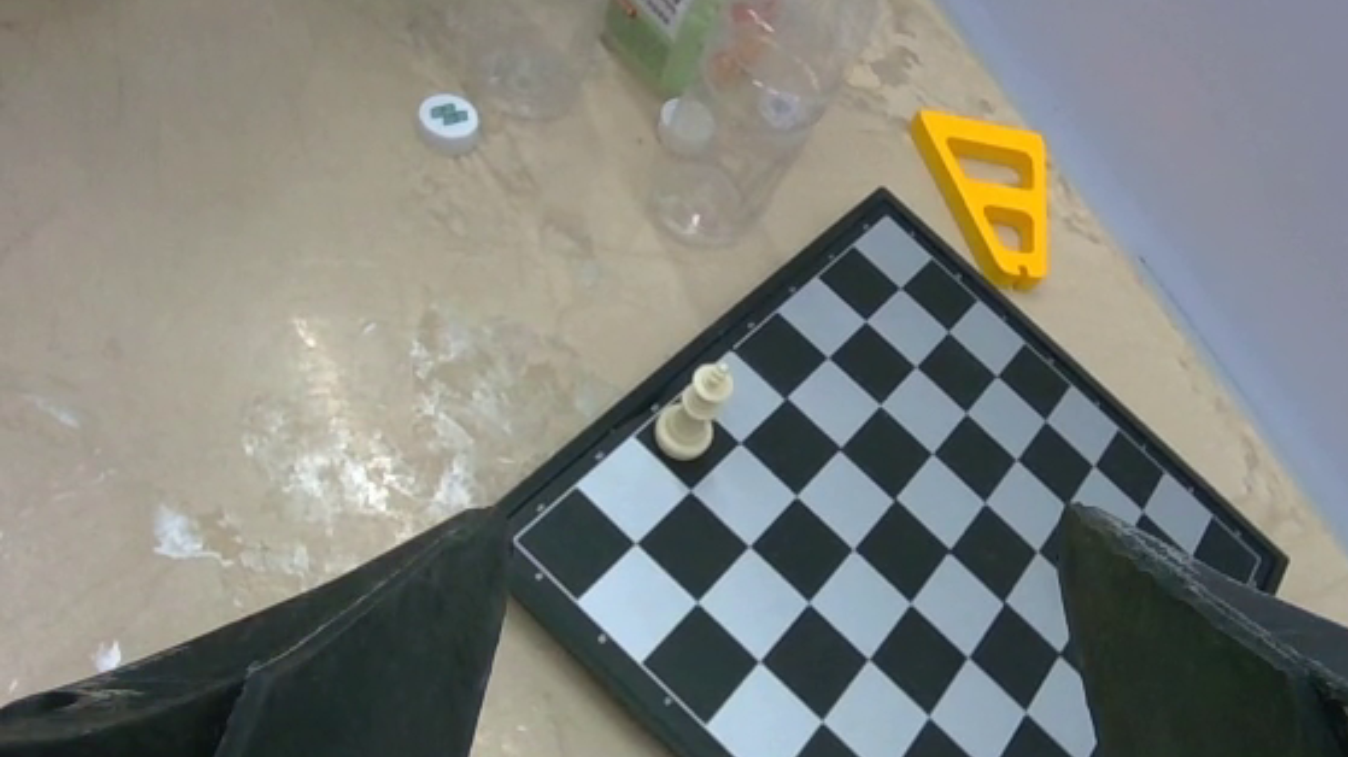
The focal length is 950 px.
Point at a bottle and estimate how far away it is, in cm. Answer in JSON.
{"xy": [796, 20], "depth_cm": 38.6}
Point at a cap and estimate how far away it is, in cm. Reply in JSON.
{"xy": [447, 116], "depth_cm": 47.5}
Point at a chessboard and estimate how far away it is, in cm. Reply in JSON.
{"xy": [816, 603], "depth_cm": 41.5}
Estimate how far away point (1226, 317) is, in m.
0.629
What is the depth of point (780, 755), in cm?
38.0
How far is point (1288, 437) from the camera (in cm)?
61.4
